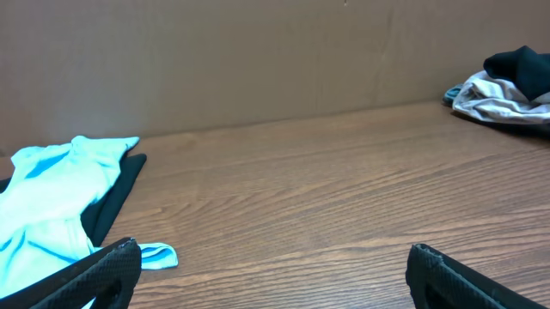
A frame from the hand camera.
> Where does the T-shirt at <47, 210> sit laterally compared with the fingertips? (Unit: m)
left by 0.299
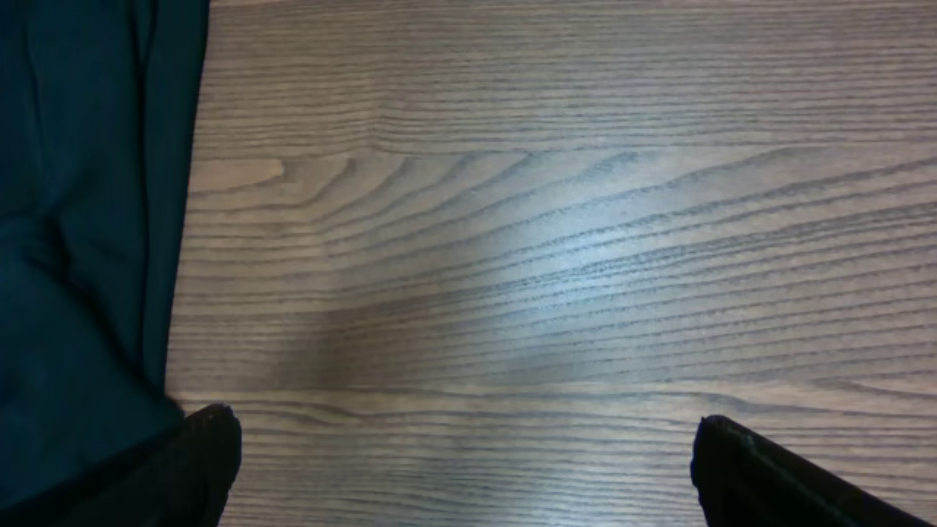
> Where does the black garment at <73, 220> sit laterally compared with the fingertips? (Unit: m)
left by 0.201
